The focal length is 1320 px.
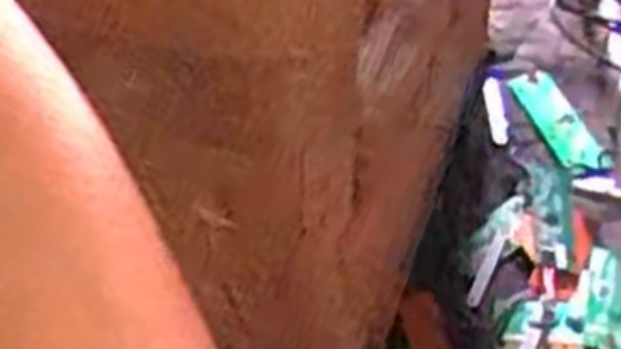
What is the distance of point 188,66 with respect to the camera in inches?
18.85

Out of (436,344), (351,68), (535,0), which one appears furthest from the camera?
(535,0)

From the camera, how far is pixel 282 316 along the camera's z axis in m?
0.56

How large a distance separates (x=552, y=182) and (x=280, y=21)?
0.32 m

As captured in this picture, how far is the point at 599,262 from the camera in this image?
701 mm

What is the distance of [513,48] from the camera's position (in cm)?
83.5

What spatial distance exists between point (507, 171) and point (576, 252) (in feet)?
0.24

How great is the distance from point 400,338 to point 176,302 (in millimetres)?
346

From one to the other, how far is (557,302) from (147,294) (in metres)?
0.38

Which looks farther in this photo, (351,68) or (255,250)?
(255,250)

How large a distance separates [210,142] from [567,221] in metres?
0.28

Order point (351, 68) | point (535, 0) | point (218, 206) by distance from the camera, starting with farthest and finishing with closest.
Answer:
1. point (535, 0)
2. point (218, 206)
3. point (351, 68)

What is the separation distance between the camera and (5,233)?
0.33m

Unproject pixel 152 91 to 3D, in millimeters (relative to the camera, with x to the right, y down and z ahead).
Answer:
(-58, -31, 490)

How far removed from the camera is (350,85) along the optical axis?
0.48 meters

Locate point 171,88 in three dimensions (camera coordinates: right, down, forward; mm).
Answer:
(-51, -32, 488)

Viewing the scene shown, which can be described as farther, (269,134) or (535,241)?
(535,241)

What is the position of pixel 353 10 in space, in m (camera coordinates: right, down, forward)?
(0.015, -0.056, 0.447)

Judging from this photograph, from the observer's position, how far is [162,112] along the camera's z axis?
49.8cm

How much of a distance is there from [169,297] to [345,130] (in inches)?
6.51

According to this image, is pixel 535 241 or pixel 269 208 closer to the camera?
pixel 269 208

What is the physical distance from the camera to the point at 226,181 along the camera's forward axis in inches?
20.30

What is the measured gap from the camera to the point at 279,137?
1.638 feet
